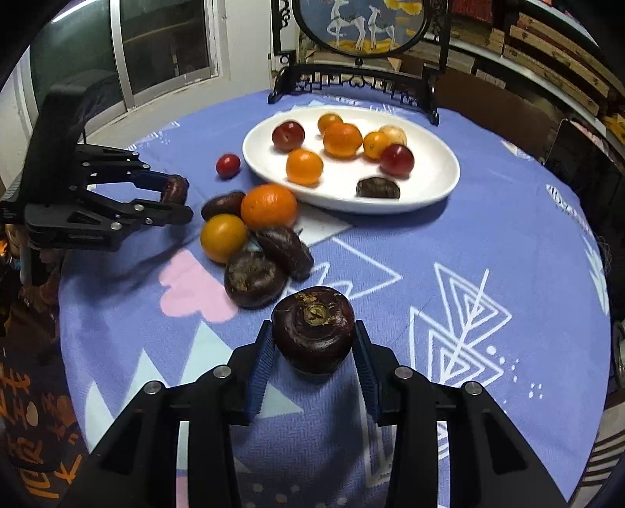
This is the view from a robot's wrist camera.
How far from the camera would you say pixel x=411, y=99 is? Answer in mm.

442 millimetres

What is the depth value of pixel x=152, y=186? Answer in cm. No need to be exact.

17 centimetres

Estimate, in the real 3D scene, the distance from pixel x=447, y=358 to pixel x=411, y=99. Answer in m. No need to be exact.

0.57 metres

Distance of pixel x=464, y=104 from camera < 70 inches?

Yes

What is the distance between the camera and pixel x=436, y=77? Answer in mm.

373 millimetres

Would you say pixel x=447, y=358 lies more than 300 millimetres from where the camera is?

No

